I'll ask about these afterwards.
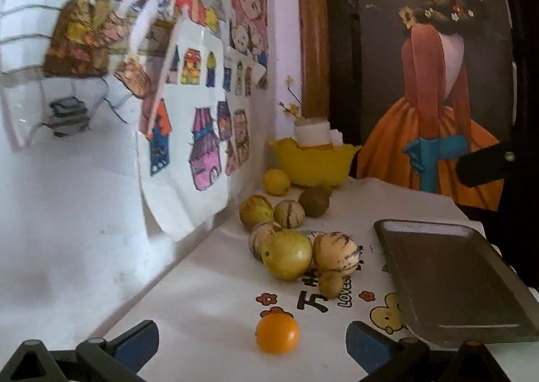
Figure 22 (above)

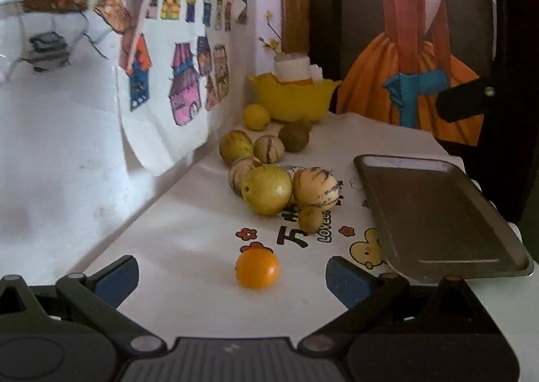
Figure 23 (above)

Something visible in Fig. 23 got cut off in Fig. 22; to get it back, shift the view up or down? Down.
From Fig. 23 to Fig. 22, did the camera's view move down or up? Up.
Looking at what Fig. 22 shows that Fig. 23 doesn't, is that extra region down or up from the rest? Up.
